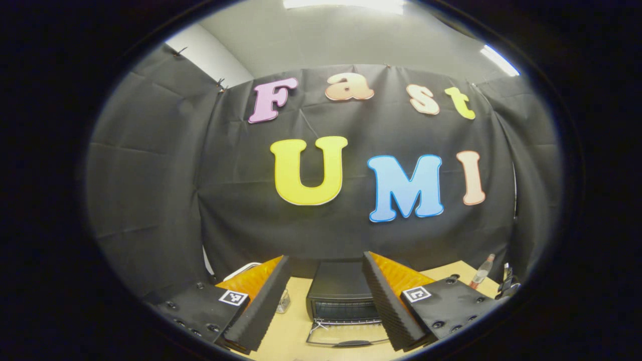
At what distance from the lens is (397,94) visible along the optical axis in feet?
2.210

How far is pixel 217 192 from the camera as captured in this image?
73.0 cm

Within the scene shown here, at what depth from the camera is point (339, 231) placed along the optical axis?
0.646 meters

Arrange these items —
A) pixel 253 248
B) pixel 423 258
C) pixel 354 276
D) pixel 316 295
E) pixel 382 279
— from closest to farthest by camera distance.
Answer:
1. pixel 382 279
2. pixel 316 295
3. pixel 354 276
4. pixel 423 258
5. pixel 253 248

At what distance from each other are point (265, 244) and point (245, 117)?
811 mm

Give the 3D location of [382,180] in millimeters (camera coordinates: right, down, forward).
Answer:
(256, -8, 639)

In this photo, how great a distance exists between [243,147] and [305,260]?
72.2 cm

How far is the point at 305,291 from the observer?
1.879 feet

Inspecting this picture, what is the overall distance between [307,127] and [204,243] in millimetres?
995

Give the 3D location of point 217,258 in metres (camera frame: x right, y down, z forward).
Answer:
(-0.665, 0.554, 0.750)

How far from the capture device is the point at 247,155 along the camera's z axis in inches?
29.42

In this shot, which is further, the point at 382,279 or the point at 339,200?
the point at 339,200

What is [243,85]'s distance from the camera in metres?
0.853

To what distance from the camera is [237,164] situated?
74.4cm

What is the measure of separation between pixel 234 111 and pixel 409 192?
1.113 metres

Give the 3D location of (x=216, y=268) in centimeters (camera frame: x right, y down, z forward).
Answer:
(-70.1, 65.3, 75.0)

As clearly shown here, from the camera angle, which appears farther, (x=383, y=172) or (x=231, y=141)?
(x=231, y=141)

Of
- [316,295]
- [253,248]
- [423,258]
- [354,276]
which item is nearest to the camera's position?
[316,295]

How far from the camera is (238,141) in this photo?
0.772m

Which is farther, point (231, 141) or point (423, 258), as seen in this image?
point (231, 141)

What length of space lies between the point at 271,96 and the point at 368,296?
3.744ft

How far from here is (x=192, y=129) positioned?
683 millimetres

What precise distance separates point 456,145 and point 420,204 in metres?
0.429
